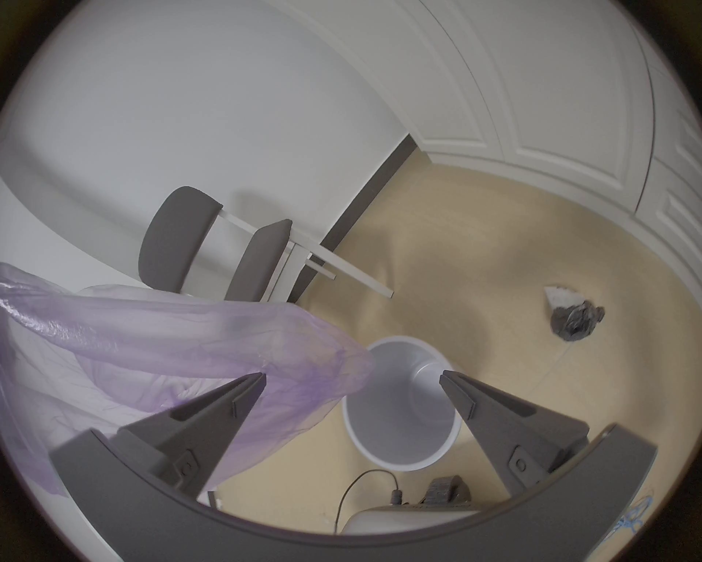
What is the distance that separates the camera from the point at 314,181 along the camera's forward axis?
817 mm

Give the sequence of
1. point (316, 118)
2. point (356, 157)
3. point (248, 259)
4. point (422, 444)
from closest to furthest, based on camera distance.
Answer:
1. point (422, 444)
2. point (248, 259)
3. point (316, 118)
4. point (356, 157)

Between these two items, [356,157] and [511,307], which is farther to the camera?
[356,157]

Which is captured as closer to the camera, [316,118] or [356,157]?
[316,118]

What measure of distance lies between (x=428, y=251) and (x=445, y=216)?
0.148 meters

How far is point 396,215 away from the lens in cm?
80.2

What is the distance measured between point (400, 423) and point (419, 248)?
0.548m

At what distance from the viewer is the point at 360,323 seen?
714mm

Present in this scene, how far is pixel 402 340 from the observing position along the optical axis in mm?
313

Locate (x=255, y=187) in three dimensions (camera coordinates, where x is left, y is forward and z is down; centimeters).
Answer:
(42.2, 72.6, -41.2)

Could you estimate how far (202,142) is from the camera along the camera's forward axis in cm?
52.8

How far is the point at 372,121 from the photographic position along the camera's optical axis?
2.441 feet

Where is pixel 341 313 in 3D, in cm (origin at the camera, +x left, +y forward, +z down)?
(4.2, 81.2, 13.8)

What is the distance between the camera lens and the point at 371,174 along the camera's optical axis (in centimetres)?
89.9

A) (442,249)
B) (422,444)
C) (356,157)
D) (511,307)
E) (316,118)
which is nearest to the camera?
(422,444)

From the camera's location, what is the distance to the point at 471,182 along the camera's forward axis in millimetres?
582

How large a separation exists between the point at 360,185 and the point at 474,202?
566 mm

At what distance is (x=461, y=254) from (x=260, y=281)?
55.8 centimetres

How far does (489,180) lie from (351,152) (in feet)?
2.025

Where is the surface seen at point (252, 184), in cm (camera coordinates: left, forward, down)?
(43.1, 71.5, -42.2)

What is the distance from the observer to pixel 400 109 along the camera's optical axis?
542 millimetres

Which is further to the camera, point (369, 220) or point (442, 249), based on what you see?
point (369, 220)

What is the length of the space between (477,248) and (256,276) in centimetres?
59.7
